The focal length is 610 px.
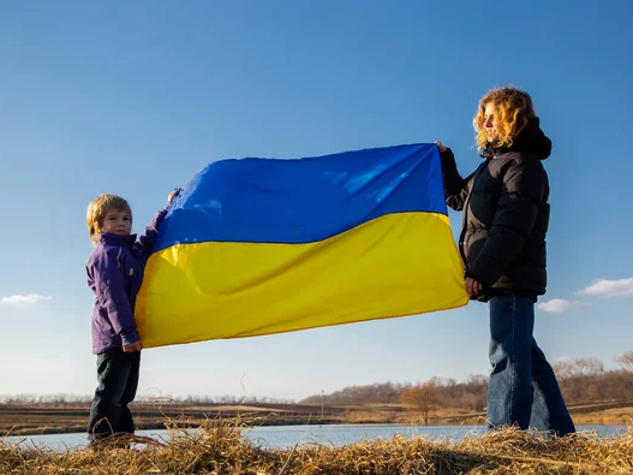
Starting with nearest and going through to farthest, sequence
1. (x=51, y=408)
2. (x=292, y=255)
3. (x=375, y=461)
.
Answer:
(x=375, y=461)
(x=292, y=255)
(x=51, y=408)

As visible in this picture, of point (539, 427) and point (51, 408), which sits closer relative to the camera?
point (539, 427)

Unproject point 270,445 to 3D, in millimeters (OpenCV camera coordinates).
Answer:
(-274, 1247, 3684)

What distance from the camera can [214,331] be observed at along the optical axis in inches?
199

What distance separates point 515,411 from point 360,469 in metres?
1.65

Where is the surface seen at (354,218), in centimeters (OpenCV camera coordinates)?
(35, -18, 562)

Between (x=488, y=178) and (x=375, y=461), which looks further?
(x=488, y=178)

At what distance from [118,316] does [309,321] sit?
1.52 meters

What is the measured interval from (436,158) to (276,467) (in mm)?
3621

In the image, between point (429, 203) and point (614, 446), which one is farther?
point (429, 203)

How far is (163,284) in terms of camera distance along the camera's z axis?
204 inches

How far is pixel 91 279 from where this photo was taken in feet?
17.1

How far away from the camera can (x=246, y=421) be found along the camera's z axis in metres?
3.43

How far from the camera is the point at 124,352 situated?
4898 mm

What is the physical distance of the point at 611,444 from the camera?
3.54 m

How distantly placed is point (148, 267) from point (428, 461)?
123 inches

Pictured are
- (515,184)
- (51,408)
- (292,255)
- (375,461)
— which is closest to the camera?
(375,461)

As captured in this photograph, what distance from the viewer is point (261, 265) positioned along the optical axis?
212 inches

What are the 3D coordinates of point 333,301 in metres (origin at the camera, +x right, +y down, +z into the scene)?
(0.14, 0.54, 5.18)

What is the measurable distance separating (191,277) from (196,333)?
1.64 ft

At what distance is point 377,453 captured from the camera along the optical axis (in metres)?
3.21

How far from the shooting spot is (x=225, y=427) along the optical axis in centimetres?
332

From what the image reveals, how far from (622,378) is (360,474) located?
85582 mm
